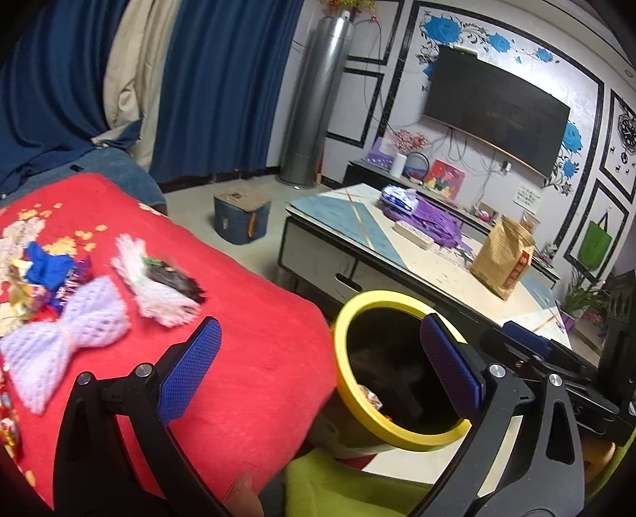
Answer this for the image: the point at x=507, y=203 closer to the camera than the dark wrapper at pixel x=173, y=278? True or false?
False

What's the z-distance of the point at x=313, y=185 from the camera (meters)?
~2.47 m

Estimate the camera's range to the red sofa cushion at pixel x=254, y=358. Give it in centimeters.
~19 cm

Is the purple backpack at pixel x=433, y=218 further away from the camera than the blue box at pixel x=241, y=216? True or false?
False

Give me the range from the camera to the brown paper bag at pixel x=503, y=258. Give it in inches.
~25 in

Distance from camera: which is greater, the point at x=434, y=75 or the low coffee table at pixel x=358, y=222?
The point at x=434, y=75

